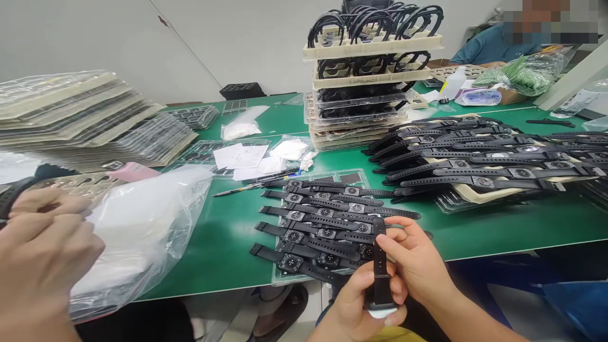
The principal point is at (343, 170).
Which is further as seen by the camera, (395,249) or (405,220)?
(405,220)

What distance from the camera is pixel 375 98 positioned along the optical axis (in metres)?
0.345

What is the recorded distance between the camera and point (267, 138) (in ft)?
1.963

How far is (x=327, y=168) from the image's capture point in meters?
0.481

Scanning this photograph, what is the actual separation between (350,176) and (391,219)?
228 mm

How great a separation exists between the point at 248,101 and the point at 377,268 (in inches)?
47.60

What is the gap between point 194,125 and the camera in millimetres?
675

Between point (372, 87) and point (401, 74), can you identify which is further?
point (372, 87)

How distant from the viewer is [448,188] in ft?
1.031

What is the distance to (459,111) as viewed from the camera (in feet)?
2.273

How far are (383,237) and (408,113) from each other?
27.32 inches

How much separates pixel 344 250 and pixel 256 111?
890mm

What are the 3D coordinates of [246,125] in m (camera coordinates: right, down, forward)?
(-0.410, -0.254, 0.635)

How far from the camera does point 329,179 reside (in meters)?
0.433

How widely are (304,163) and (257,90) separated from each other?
1.984 metres

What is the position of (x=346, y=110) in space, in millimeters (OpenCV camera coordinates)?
(9, -212, 398)

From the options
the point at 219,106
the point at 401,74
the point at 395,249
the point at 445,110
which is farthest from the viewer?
the point at 219,106

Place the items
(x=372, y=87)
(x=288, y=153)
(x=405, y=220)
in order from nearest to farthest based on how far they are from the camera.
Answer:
(x=405, y=220), (x=372, y=87), (x=288, y=153)

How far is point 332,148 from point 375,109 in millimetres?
210

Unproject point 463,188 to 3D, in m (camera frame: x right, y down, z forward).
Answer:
(0.217, 0.042, 0.273)

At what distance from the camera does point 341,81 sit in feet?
0.942

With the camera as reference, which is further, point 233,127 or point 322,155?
point 233,127

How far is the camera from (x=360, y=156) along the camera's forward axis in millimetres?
497
